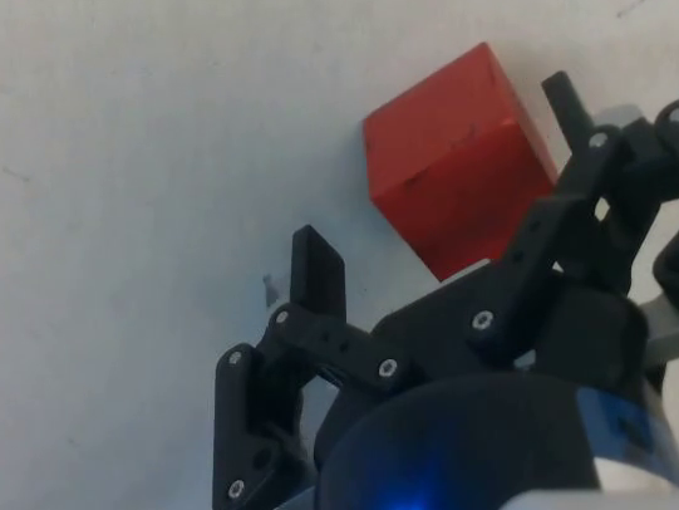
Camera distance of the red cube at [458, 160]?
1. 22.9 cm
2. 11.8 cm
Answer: 1. 22.9 cm
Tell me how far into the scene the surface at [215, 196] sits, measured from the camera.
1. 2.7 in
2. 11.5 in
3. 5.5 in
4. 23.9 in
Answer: 2. 11.5 in
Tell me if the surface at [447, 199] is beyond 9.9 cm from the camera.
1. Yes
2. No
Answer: 1. Yes
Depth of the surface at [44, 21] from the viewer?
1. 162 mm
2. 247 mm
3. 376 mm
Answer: 2. 247 mm
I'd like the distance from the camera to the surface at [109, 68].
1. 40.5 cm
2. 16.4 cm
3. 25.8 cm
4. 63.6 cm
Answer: 3. 25.8 cm
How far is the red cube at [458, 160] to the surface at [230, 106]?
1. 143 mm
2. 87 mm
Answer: 2. 87 mm
